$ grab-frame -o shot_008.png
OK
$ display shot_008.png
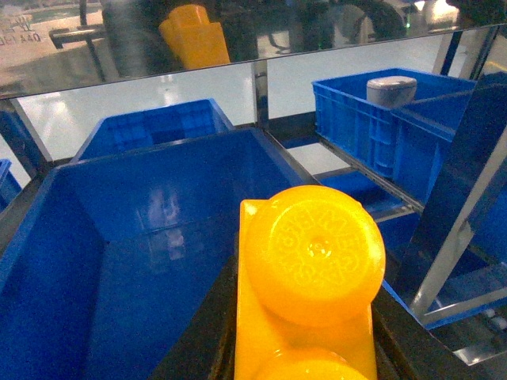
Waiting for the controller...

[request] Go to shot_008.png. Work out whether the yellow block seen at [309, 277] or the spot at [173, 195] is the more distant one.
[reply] The spot at [173, 195].
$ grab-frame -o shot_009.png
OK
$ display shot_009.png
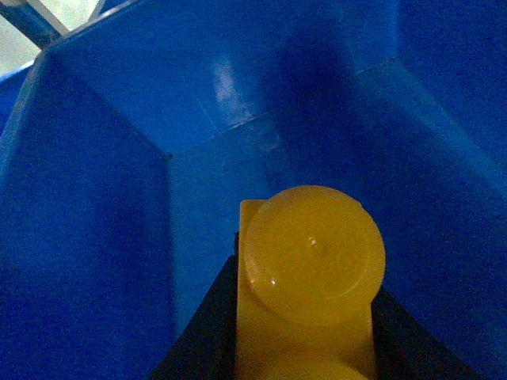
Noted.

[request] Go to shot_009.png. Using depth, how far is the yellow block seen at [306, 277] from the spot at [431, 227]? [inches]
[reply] ~9 in.
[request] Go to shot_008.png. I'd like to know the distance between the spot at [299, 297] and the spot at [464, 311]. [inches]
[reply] ~20 in.
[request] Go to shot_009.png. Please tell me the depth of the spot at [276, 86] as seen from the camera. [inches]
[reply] ~14 in.
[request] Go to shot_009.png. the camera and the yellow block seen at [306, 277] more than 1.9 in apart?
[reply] Yes.
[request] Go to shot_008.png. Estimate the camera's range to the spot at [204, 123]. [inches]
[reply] ~39 in.
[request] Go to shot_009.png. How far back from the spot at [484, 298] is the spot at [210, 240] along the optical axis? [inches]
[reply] ~4 in.
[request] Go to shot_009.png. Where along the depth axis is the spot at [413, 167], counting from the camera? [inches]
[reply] ~12 in.
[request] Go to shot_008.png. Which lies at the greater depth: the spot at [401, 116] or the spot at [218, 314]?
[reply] The spot at [401, 116].
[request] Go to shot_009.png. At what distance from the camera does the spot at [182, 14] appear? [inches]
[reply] ~11 in.
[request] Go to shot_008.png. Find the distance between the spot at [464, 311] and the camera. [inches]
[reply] ~18 in.
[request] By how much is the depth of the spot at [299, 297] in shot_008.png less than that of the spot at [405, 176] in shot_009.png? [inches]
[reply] 9 in.
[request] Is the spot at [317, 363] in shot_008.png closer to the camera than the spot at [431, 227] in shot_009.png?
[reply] Yes.
